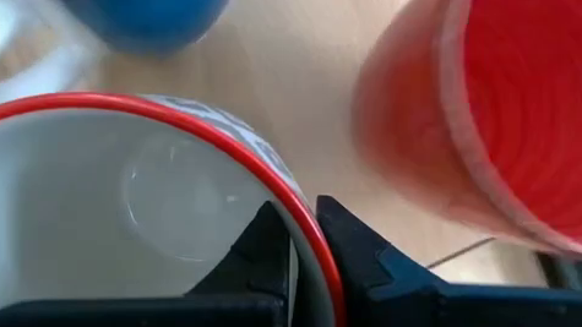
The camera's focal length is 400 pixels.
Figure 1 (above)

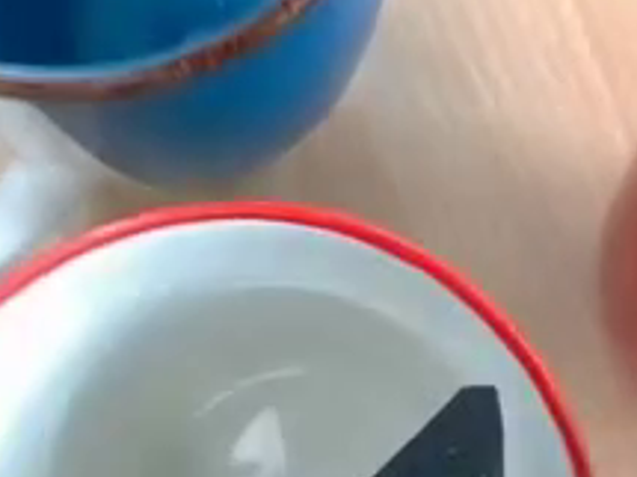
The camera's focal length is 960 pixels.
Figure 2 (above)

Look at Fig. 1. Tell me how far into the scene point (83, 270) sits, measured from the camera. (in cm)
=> 12.4 centimetres
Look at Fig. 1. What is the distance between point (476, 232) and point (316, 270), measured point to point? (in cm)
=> 20.1 centimetres
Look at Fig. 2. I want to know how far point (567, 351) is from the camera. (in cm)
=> 21.1 centimetres
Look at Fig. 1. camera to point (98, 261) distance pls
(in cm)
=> 13.0 centimetres
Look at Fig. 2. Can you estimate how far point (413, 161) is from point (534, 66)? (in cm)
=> 3.7 centimetres
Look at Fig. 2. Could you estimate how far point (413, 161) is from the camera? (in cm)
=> 22.0 centimetres
